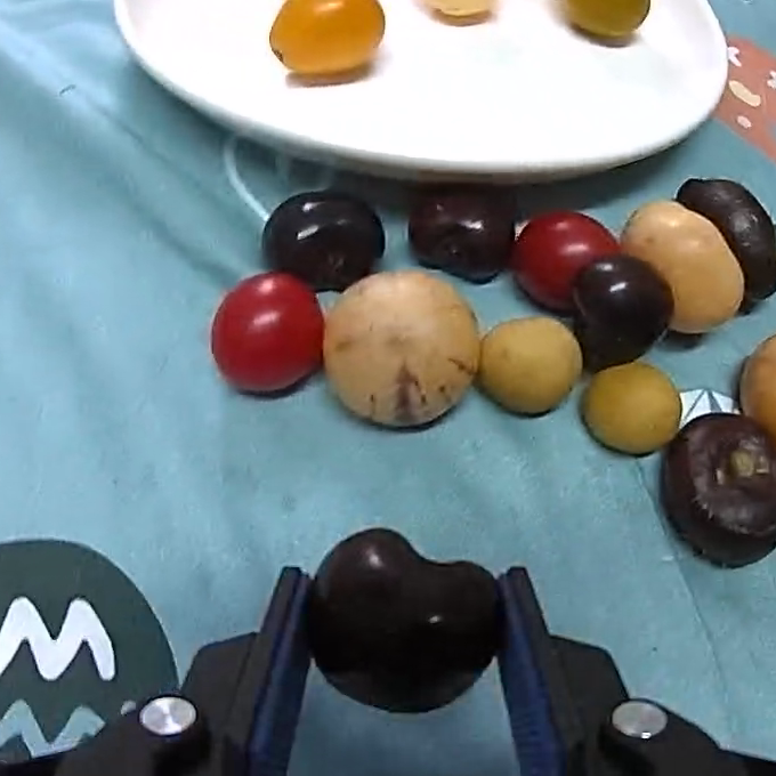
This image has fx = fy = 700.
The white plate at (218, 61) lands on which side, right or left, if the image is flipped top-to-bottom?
left

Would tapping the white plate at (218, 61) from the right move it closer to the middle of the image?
no

